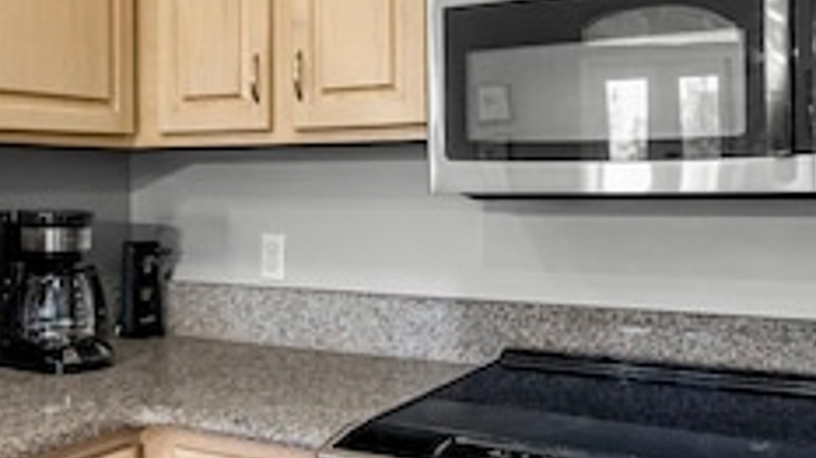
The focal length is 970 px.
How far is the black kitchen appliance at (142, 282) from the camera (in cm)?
245.3
